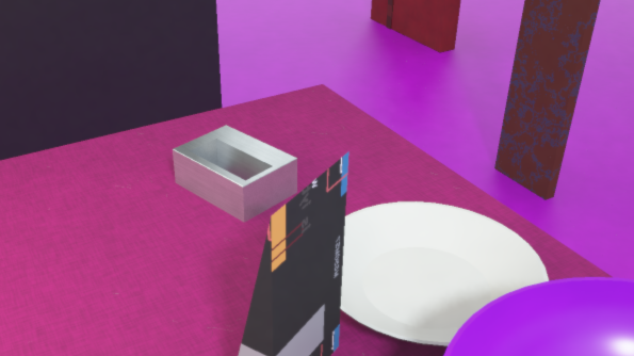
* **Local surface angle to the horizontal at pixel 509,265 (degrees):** 34 degrees
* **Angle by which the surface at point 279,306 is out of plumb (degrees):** 0 degrees
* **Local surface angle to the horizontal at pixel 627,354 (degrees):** 42 degrees
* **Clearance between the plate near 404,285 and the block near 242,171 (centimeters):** 8.0 cm
